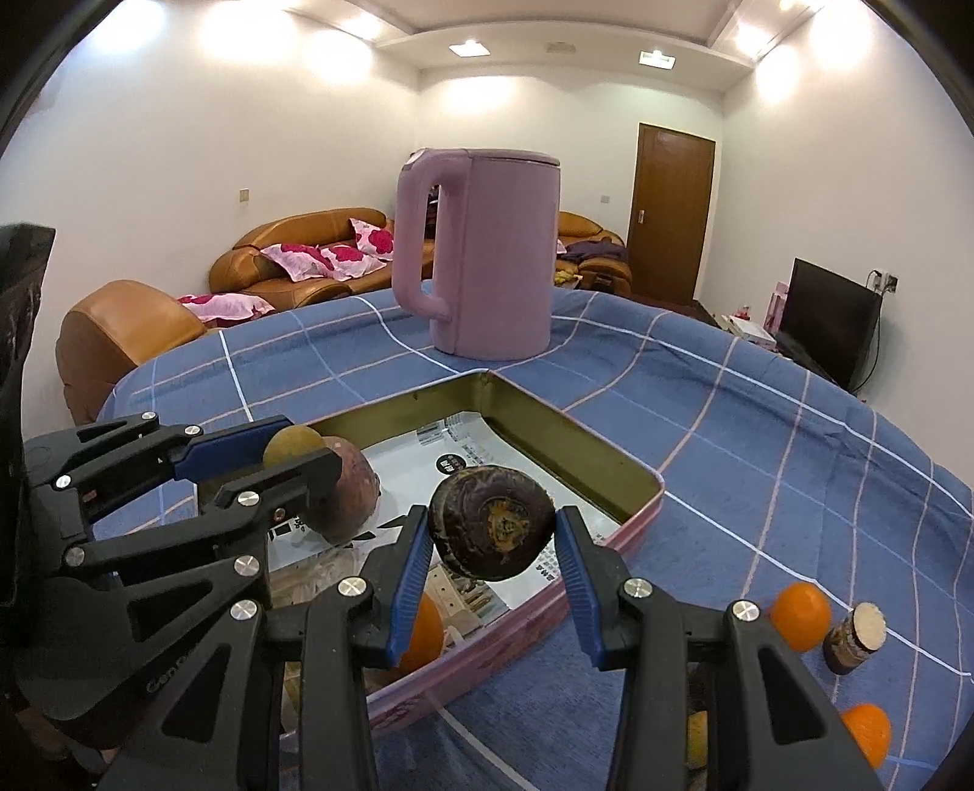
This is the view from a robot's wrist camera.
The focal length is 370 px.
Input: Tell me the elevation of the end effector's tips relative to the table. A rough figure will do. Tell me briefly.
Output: The tips are 58 millimeters up.
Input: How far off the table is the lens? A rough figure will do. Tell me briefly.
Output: The camera is at 161 millimeters.
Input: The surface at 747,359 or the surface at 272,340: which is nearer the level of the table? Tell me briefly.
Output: It's the surface at 272,340.
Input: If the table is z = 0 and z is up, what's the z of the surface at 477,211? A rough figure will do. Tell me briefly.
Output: Its height is 145 millimeters.
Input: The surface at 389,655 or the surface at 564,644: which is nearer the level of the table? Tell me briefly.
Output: The surface at 564,644 is lower.
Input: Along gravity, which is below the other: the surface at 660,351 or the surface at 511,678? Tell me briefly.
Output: The surface at 511,678 is lower.
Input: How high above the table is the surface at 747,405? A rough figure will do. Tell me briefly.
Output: It's 20 millimeters up.
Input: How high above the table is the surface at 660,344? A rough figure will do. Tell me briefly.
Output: Its height is 32 millimeters.
